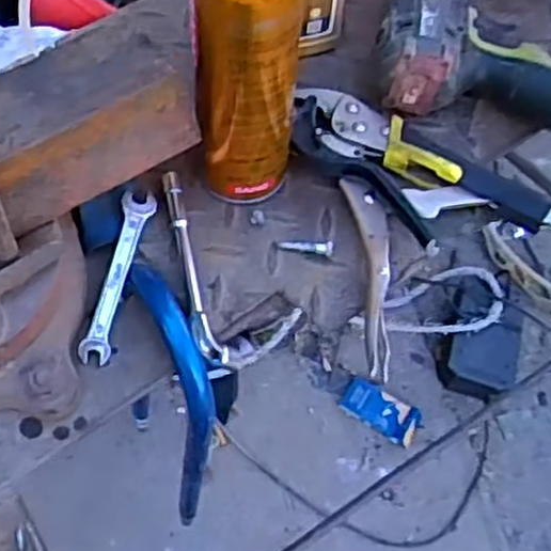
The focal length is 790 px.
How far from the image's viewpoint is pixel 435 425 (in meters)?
1.181

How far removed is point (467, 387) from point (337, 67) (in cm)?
71.7

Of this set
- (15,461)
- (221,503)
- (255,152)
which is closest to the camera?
(15,461)

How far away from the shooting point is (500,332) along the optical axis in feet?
3.959

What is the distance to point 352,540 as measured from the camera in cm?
109.9

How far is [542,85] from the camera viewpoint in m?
0.533

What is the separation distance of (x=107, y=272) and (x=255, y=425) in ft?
2.333

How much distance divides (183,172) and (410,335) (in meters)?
0.772

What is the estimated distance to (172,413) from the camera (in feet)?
3.706

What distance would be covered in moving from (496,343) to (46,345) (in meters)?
0.878

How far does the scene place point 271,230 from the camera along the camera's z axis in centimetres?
51.2

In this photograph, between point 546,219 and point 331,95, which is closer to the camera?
point 546,219

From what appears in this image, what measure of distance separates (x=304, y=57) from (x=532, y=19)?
0.550 ft

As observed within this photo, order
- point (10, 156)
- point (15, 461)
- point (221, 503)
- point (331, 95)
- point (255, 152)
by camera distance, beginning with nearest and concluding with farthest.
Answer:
point (10, 156) < point (15, 461) < point (255, 152) < point (331, 95) < point (221, 503)

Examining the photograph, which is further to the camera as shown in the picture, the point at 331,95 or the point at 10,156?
the point at 331,95

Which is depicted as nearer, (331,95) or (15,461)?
(15,461)

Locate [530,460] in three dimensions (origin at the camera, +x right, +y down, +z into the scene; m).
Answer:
(0.348, 0.257, 1.176)

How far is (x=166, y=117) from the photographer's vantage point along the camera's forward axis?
43.0 centimetres

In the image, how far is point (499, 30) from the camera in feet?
1.831

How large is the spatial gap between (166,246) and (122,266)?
0.108 feet

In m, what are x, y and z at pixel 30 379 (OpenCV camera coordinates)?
(-0.138, 0.059, 0.430)

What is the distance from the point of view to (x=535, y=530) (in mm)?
1142

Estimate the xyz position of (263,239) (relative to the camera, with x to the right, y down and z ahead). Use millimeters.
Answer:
(-9, -23, 507)
